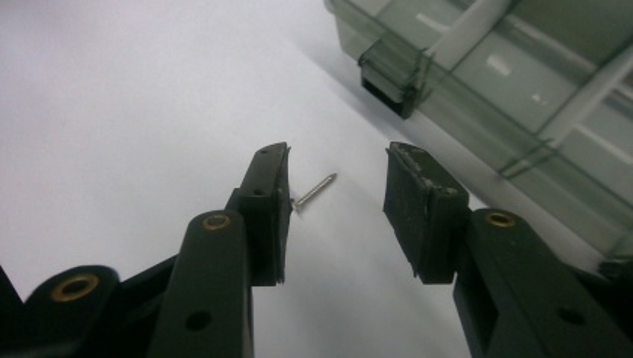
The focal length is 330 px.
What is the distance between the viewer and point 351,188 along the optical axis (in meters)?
0.147

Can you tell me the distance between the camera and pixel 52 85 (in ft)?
0.617

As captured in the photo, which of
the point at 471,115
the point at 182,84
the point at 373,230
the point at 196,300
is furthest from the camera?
the point at 182,84

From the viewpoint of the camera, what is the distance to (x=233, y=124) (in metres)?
0.163

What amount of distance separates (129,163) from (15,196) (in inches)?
2.76

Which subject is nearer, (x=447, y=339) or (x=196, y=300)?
(x=196, y=300)

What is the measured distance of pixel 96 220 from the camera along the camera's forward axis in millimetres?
166

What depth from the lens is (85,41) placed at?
19.1 centimetres

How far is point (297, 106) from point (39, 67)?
16.3 cm

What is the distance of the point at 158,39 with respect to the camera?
0.182 meters

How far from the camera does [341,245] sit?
0.468 ft

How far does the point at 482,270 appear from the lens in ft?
0.209

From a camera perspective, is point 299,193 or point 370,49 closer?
point 370,49

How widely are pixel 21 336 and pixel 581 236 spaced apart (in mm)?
166

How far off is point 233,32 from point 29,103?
129mm

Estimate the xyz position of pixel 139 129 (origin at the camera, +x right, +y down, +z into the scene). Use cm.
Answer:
(-9.4, -2.7, 17.2)

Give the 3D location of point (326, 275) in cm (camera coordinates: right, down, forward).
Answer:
(0.4, 4.2, 14.1)
